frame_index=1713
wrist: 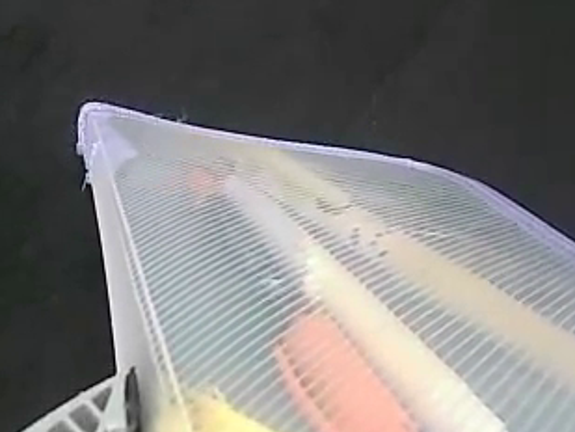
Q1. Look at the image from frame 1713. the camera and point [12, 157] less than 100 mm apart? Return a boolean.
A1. false

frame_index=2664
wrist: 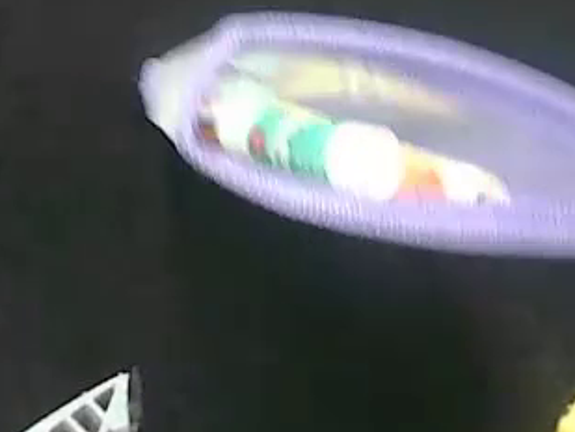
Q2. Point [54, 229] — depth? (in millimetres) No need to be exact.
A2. 386 mm

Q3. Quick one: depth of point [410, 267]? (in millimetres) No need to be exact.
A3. 404 mm

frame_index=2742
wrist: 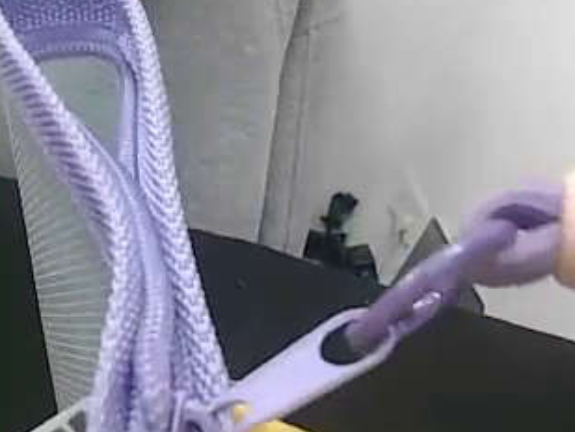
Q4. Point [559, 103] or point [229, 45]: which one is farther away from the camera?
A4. point [559, 103]

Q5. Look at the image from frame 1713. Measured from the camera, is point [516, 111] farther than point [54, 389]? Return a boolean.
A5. true

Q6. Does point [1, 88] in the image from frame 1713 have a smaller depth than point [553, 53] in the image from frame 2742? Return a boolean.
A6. true

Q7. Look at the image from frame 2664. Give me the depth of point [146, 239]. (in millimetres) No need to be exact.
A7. 391 mm

